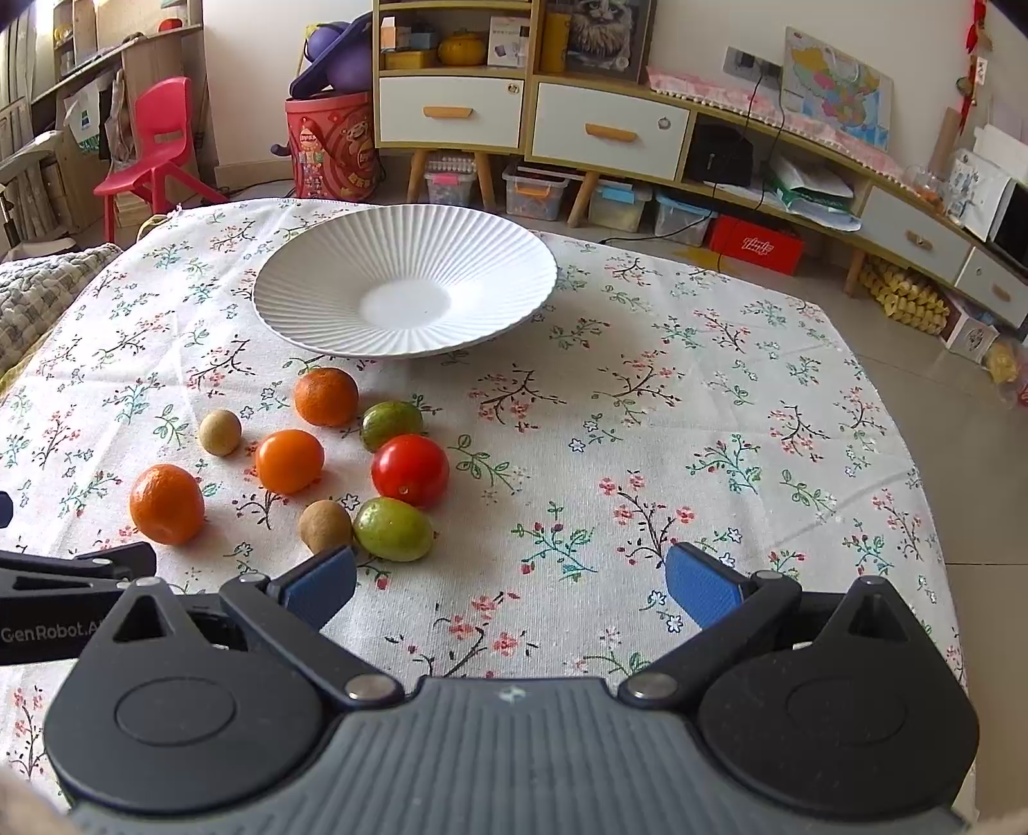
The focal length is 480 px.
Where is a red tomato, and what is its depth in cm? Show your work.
Pixel: (408, 465)
Edges: (374, 457), (448, 480)
Apparent size = sqrt((448 - 374)**2 + (480 - 457)**2) = 77 px
Actual size ~ 3.7 cm
Distance from the camera = focal length * actual size / apparent size = 480 * 3.7 / 77 = 23.1 cm
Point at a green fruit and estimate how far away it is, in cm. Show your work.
Pixel: (390, 528)
Edges: (354, 517), (432, 543)
Apparent size = sqrt((432 - 354)**2 + (543 - 517)**2) = 82 px
Actual size ~ 3.6 cm
Distance from the camera = focal length * actual size / apparent size = 480 * 3.6 / 82 = 21.1 cm
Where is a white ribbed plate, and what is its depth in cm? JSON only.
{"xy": [419, 279], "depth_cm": 35.9}
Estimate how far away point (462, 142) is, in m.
1.039
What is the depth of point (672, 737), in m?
0.046
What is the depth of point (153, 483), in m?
0.181
